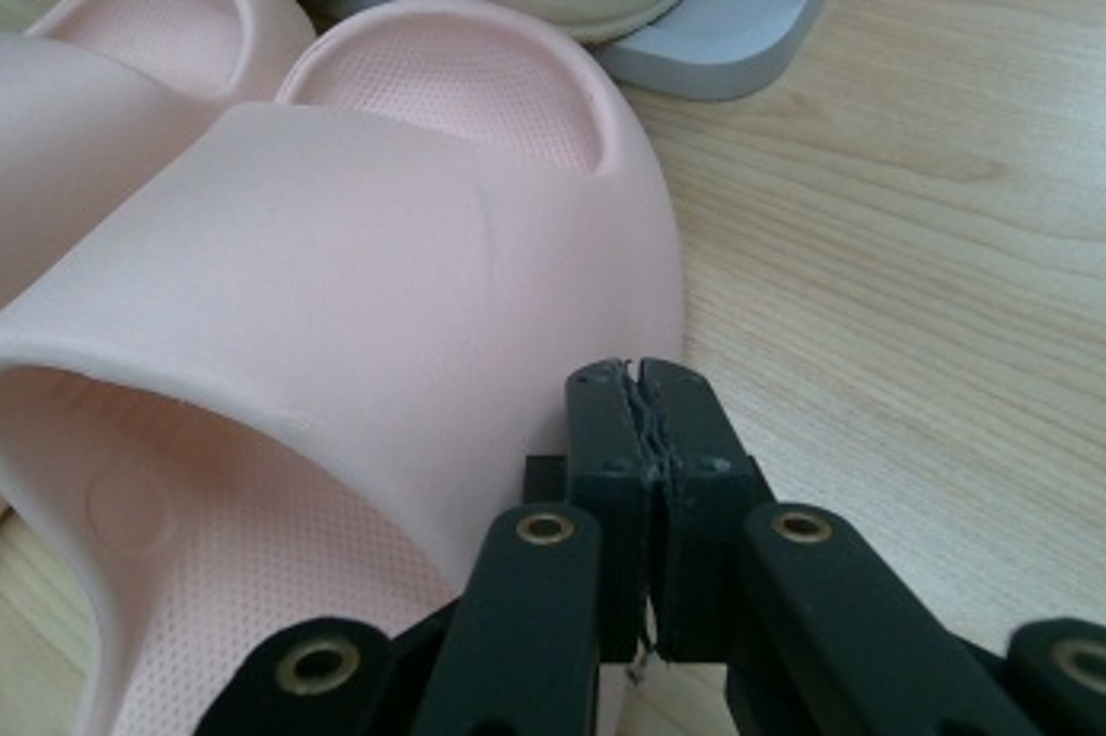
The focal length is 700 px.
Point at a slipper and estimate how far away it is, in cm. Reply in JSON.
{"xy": [256, 403], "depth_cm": 7.6}
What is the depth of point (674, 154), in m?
0.18
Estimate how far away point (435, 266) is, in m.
0.09
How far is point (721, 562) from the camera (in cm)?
7.6
